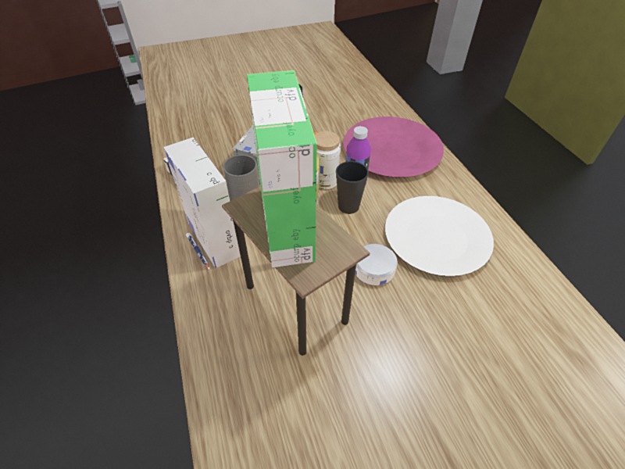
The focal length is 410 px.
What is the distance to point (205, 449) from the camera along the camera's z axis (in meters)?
0.617

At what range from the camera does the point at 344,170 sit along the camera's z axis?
36.00 inches

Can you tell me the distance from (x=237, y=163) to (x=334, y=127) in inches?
14.46

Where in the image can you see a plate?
(439, 235)

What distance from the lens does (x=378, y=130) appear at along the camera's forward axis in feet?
3.771

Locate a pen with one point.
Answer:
(198, 250)

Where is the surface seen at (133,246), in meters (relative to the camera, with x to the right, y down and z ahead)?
(-0.741, 0.050, 1.688)

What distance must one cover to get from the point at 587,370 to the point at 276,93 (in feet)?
2.248

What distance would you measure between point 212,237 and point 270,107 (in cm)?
36.8

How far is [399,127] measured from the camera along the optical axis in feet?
3.785

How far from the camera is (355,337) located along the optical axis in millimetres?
739

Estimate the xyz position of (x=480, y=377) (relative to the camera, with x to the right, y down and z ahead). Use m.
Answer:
(0.285, 0.241, 0.691)

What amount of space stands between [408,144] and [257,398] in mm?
765

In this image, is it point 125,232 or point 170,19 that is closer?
point 170,19

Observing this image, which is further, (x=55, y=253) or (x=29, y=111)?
(x=29, y=111)

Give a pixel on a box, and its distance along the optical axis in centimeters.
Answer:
[203, 200], 70.5 centimeters

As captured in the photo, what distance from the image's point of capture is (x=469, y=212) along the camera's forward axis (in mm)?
925

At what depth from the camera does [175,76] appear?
1.368 metres

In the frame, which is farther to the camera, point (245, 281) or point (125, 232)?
point (125, 232)

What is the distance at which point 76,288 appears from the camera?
155.2 cm
